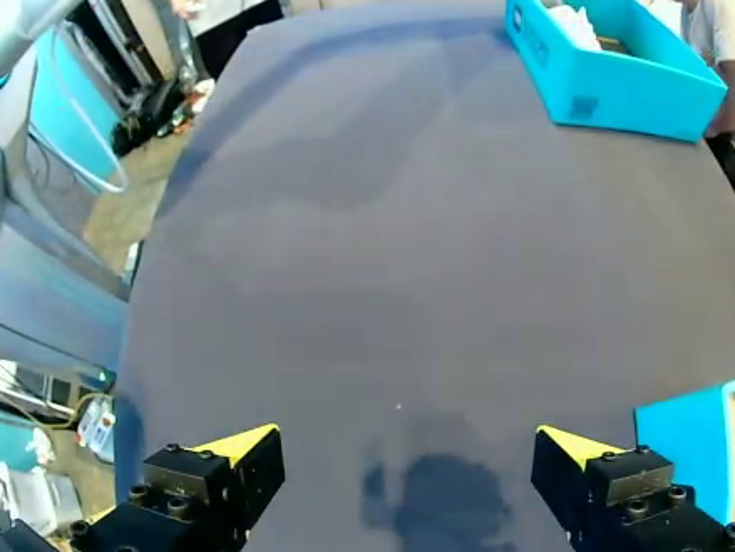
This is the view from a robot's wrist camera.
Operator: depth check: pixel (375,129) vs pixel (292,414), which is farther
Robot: pixel (375,129)
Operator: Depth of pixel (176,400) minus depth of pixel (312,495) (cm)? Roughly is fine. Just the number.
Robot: 7
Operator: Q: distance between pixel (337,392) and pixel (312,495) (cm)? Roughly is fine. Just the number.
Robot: 11
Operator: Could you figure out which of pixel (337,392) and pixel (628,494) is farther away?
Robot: pixel (337,392)
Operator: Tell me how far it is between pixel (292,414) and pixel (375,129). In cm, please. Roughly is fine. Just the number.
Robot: 40
